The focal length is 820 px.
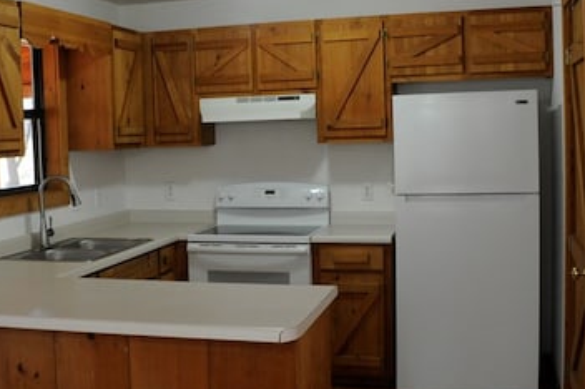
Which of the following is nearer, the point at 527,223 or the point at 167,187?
the point at 527,223

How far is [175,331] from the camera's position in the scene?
2.69 meters

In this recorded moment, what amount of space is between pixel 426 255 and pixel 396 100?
87 centimetres

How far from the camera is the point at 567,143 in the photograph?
399cm

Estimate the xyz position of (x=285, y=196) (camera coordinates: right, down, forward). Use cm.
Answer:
(-5, 2, 557)

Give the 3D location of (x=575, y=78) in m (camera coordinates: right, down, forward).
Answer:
(1.25, -0.51, 3.79)

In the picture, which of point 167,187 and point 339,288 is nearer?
point 339,288

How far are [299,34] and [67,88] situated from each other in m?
1.48

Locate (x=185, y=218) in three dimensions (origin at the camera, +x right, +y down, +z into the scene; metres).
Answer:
(-0.75, 0.17, 5.70)

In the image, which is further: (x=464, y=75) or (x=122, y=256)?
(x=464, y=75)

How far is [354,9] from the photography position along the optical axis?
5.36 m

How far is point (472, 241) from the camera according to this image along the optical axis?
4608 millimetres

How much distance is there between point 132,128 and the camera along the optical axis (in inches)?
203

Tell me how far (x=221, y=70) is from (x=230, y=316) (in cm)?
281

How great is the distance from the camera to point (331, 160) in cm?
551

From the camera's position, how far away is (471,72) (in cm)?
500

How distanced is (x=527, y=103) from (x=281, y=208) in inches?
70.5

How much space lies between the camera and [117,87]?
16.2 feet

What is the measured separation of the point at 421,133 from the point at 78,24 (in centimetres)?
199

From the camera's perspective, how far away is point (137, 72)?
5265mm

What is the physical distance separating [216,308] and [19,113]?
1534mm
